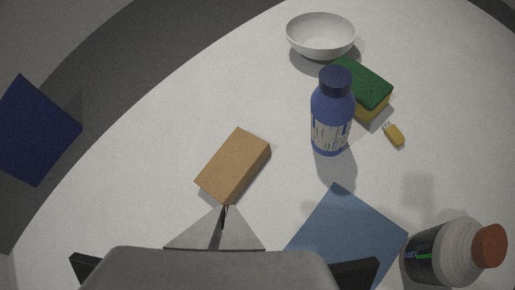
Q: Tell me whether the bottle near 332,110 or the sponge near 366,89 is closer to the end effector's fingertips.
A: bottle
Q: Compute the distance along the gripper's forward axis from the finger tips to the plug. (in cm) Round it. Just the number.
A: 10
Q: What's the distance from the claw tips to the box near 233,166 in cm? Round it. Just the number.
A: 12
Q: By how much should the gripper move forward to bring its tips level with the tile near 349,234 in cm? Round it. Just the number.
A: 5
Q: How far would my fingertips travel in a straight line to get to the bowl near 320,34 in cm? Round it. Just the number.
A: 36
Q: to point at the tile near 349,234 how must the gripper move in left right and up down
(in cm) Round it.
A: 13 right and 6 down
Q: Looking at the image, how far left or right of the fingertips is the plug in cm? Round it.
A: 20 right
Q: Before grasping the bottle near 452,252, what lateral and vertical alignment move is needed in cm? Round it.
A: 16 right and 2 down
